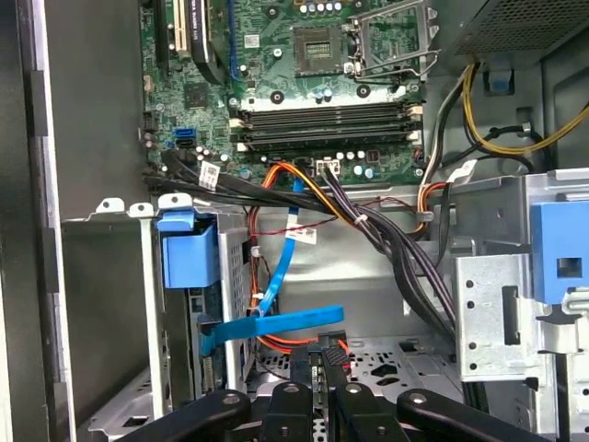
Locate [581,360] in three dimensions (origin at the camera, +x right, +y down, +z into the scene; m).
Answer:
(0.136, 0.064, 0.170)

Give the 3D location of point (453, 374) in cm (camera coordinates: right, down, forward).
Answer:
(12.1, 11.2, 27.2)

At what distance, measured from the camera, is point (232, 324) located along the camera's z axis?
0.199 meters

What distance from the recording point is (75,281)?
0.196 metres

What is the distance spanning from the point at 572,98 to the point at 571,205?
0.589ft

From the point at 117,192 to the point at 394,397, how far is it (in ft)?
0.786

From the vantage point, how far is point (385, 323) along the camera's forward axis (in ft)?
1.102

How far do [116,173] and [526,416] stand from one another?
0.945ft

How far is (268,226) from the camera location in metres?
0.313

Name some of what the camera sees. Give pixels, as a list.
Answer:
- flat blue disk wire (277, 324)

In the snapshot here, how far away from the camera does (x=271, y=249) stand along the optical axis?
34.1cm

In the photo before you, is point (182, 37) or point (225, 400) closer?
point (225, 400)

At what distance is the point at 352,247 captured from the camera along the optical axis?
0.336 m

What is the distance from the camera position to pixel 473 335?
0.173 m

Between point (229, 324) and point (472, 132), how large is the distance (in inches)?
9.15

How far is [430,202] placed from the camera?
297 mm

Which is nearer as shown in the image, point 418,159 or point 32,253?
point 32,253

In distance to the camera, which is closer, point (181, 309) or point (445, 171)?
point (181, 309)
